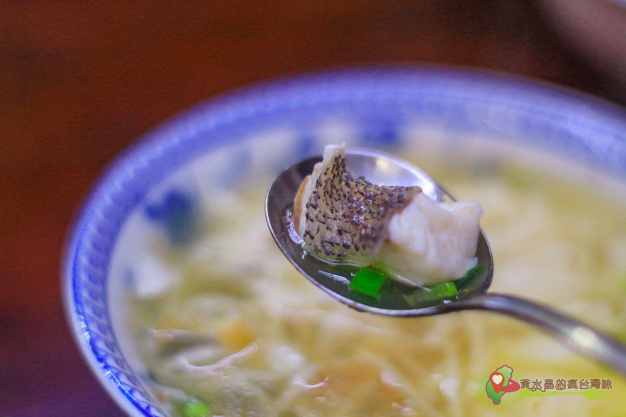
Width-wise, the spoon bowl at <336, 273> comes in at 4cm.
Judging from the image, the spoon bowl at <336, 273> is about 6cm long.
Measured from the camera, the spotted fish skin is 15cm away.
